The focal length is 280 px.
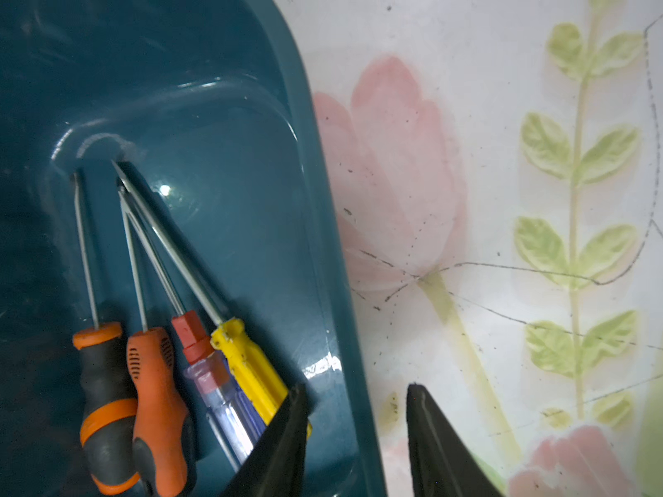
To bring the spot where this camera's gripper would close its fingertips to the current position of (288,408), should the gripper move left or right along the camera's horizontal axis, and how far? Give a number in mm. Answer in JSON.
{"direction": "left", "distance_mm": 21}

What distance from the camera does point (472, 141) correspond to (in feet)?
0.42

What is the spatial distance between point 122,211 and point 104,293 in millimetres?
45

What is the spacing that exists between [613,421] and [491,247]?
11.0 cm

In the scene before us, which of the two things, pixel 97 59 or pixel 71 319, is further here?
pixel 71 319

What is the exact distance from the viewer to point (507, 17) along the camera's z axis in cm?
11.8

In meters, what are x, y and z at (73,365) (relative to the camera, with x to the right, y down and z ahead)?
(-0.133, 0.057, 0.158)

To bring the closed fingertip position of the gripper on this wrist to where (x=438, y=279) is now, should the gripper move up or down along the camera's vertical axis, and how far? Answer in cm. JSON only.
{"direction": "up", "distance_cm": 3.4}

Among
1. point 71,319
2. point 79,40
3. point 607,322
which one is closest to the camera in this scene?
point 79,40

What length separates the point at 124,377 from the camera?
154 millimetres

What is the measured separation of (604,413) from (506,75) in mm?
168

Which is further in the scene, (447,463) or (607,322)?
(607,322)

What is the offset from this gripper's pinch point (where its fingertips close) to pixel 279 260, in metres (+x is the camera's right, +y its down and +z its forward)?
(-0.035, -0.043, 0.053)

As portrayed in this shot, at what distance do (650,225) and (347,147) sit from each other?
15.0 centimetres

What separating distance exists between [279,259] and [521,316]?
12.8 centimetres

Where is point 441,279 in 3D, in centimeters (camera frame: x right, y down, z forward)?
(5.7, 1.5, 13.9)

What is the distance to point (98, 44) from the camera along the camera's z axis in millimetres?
110

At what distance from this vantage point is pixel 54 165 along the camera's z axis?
0.15 meters

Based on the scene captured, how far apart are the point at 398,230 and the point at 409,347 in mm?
59

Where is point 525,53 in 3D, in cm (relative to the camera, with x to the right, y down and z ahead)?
(8.9, -8.3, 11.9)

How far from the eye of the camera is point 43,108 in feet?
0.44

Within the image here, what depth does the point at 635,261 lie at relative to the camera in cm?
12.3

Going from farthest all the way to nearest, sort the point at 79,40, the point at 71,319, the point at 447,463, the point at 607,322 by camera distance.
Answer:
the point at 71,319, the point at 607,322, the point at 79,40, the point at 447,463

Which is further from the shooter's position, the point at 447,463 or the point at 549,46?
the point at 549,46

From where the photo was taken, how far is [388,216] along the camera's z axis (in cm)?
13.8

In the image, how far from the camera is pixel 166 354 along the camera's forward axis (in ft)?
0.51

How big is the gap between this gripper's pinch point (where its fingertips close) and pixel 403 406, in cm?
7.2
